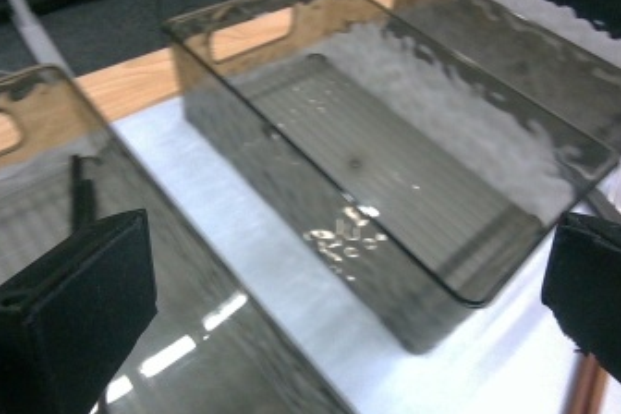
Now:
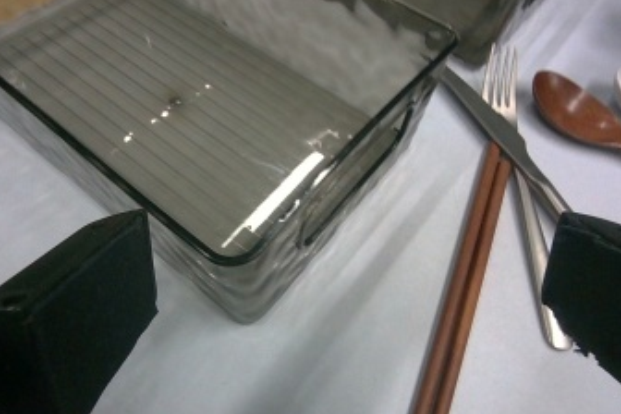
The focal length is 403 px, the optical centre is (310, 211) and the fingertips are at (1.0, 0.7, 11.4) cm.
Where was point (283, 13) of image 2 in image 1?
[453, 109]
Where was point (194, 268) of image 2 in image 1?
[407, 302]
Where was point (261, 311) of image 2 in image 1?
[433, 347]
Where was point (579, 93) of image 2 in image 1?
out of view
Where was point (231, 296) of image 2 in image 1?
[434, 330]
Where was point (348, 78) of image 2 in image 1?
[499, 168]
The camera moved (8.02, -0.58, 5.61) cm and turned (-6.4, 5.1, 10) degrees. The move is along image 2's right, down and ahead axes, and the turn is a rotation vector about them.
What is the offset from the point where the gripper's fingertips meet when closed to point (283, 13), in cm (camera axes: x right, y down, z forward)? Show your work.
Same point in image 1: (453, 109)
Lens distortion: small
Corrected for the turn = (453, 109) rotated by (6.4, -5.1, -10) degrees = (395, 42)
Parallax in x = 395 - 283 = 112 px
Pixels from centre = 395 - 310 = 85 px
Depth = (focal length · move right - pixels from centre · move ahead) / parallax = (403 · 8.02 - 85 · 5.61) / 112 = (3232.06 - 476.85) / 112 = 2755.21 / 112 = 24.6 cm
Right of the camera = (x - centre x) · depth / focal length = (283 - 310) · 24.6 / 403 = -1.6 cm
Down from the camera = (y - centre y) · depth / focal length = (13 - 211) · 24.6 / 403 = -12.1 cm
Offset = (right, down, depth) - fingertips = (-1.6, -12.1, 24.6) - (1.0, 0.7, 11.4) = (-2.6, -12.8, 13.2) cm
If I closed now, would that point be between the fingertips? no
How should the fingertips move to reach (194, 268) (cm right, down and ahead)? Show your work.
Same point in image 1: (407, 302)
Lens distortion: small
Corrected for the turn = (407, 302) rotated by (6.4, -5.1, -10) degrees = (379, 240)
Parallax in x = 379 - 194 = 185 px
Pixels from centre = 379 - 310 = 69 px
Depth = (focal length · move right - pixels from centre · move ahead) / parallax = (403 · 8.02 - 69 · 5.61) / 185 = (3232.06 - 387.09) / 185 = 2844.97 / 185 = 15.4 cm
Right of the camera = (x - centre x) · depth / focal length = (194 - 310) · 15.4 / 403 = -4.4 cm
Down from the camera = (y - centre y) · depth / focal length = (268 - 211) · 15.4 / 403 = 2.2 cm
Offset = (right, down, depth) - fingertips = (-4.4, 2.2, 15.4) - (1.0, 0.7, 11.4) = (-5.4, 1.5, 4.0) cm
If I closed now, would that point be between the fingertips? no
